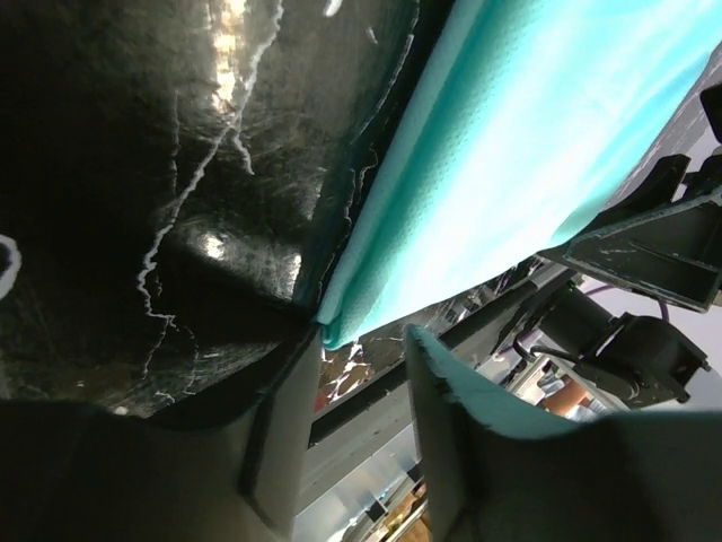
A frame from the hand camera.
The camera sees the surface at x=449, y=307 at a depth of 25.8 centimeters.
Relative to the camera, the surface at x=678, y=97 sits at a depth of 23.1 centimeters.
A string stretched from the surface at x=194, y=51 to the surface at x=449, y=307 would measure 21.5 centimeters.
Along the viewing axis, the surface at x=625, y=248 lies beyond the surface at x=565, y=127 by 10.7 centimeters.
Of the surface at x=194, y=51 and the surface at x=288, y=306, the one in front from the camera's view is the surface at x=194, y=51.
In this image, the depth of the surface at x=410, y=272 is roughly 14.4 centimeters.
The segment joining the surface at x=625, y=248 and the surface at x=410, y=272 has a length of 18.5 centimeters.
